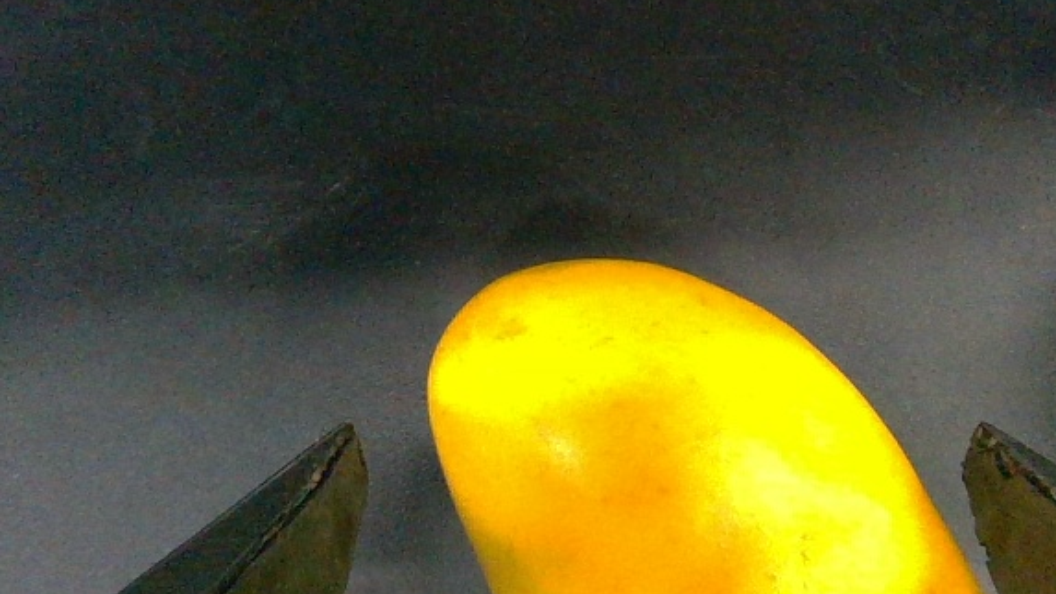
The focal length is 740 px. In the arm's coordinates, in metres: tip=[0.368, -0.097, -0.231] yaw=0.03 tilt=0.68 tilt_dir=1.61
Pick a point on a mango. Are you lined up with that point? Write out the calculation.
Mango: pixel (703, 528)
Spot straight below the gripper: (647, 443)
Error right in the image ≈ 0.005 m
Error up in the image ≈ -0.008 m
Image right, in the arm's axes = (cos(yaw), sin(yaw)) = (cos(0.03), sin(0.03)) = (1.000, 0.030)
Image up, in the arm's axes = (-sin(yaw), cos(yaw)) = (-0.030, 1.000)
Move = error right × image right + error up × image up = 0.005 × (1.000, 0.030) + (-0.008) × (-0.030, 1.000) = (0.005, -0.008) m
New position = tip + move = (0.368, -0.097) + (0.005, -0.008) = (0.373, -0.105) m
Distance to move = √(0.005² + (-0.008)²) = 0.009 m
Lined up (within 0.02 m)? 0.009 < 0.02, so yes
